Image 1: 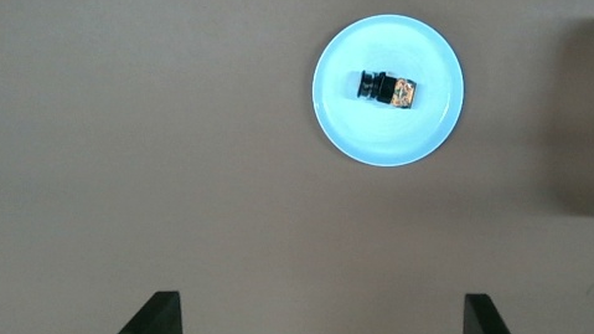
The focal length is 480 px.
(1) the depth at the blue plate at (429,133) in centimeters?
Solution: Approx. 60.9 cm
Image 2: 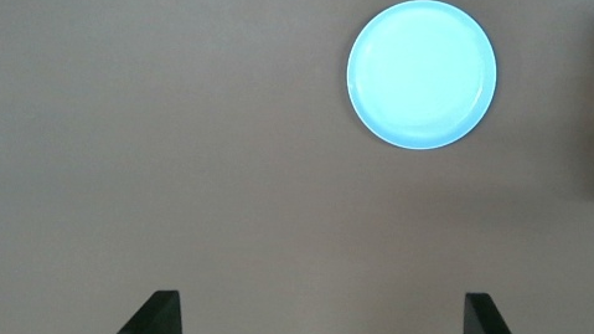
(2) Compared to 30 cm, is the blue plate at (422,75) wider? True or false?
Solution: False
